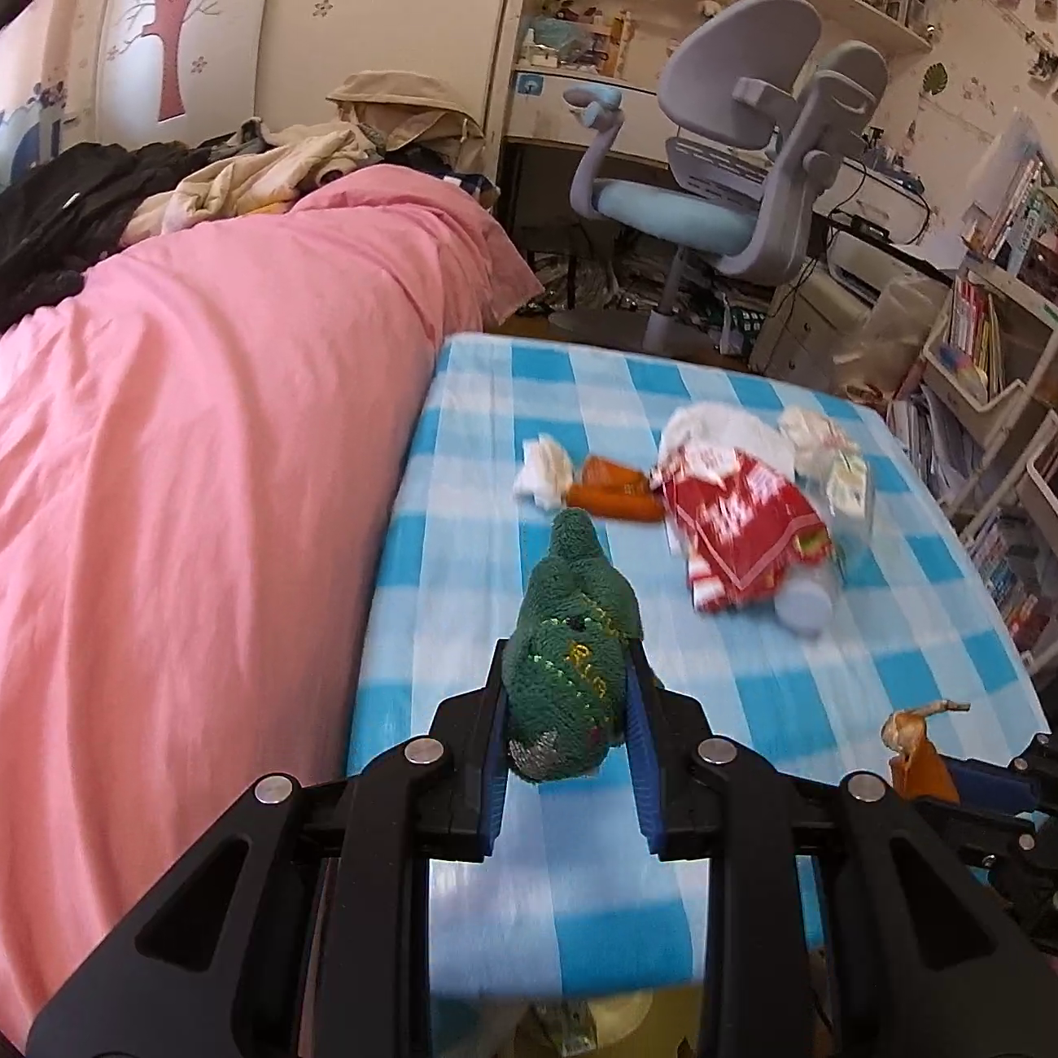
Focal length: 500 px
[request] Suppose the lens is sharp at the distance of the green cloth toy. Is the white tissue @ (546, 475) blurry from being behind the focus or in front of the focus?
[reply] behind the focus
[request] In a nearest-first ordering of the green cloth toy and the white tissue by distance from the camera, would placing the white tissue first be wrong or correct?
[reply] wrong
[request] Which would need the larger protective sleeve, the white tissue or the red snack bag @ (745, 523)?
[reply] the red snack bag
